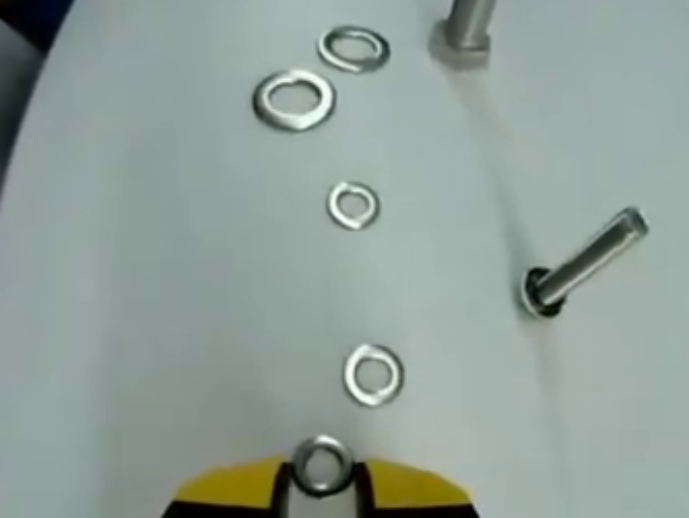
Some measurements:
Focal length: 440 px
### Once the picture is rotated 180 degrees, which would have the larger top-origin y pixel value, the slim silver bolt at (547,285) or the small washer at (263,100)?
The small washer

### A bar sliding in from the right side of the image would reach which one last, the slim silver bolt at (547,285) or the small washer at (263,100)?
The small washer

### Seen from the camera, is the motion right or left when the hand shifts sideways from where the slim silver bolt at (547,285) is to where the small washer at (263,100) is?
Left

